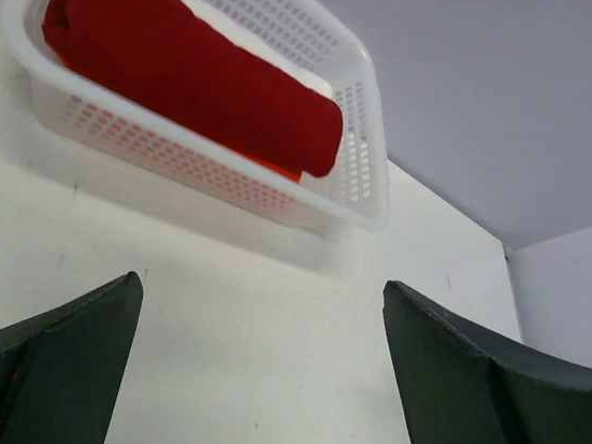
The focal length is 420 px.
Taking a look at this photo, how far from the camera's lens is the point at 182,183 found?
393 millimetres

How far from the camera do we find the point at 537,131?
61.6 cm

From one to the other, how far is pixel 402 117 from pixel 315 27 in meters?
0.189

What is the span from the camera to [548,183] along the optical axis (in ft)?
2.375

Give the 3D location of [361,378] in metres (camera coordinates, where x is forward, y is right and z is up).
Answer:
(0.469, 0.073, -0.177)

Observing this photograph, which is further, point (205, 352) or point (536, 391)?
point (205, 352)

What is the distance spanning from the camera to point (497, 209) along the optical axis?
804mm

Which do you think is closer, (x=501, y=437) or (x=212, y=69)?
(x=501, y=437)

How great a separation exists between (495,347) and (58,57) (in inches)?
13.29

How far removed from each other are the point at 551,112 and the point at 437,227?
0.237 metres

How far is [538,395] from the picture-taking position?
61mm

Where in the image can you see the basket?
(184, 158)

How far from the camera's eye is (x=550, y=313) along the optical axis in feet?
2.802

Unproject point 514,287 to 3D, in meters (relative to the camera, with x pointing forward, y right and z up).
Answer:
(0.929, 0.476, -0.144)

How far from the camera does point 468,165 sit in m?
0.691

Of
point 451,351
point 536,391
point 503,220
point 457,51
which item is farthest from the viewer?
point 503,220

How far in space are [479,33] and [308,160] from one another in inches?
10.28

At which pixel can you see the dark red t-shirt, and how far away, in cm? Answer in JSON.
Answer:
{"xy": [192, 79], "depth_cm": 32.3}

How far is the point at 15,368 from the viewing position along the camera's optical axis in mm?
76
